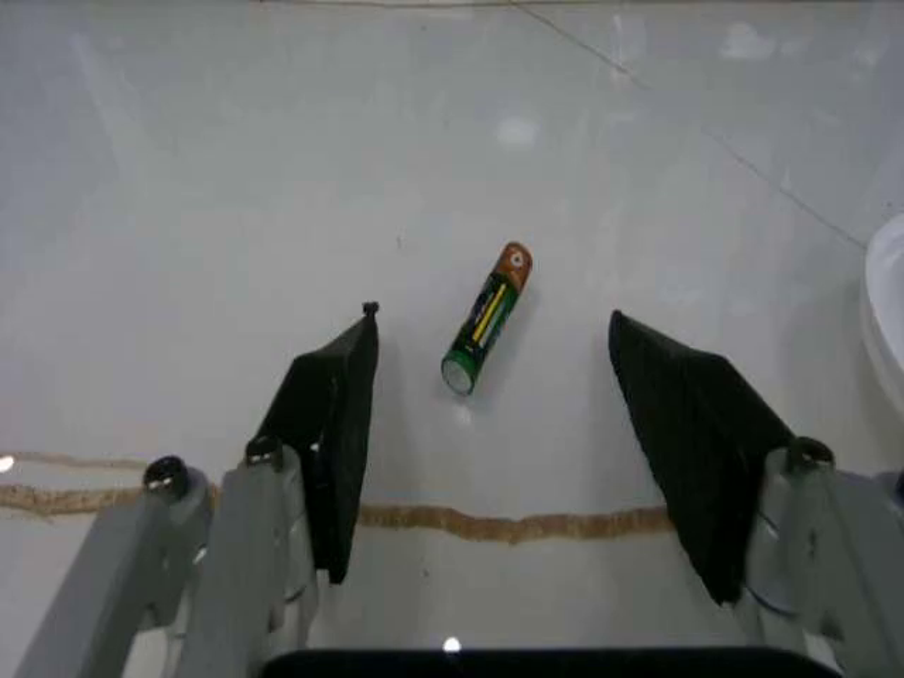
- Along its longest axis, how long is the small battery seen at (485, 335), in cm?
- The span of the small battery seen at (485, 335) along its longest direction is 4.1 centimetres.
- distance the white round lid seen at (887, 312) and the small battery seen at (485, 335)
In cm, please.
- Straight-line distance, the white round lid seen at (887, 312) to the small battery seen at (485, 335): 10.8 centimetres.
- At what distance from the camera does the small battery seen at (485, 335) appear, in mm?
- From where the picture was taken, the small battery seen at (485, 335) is about 117 millimetres away.
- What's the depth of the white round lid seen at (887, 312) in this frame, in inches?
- The z-distance from the camera to the white round lid seen at (887, 312) is 4.7 inches.
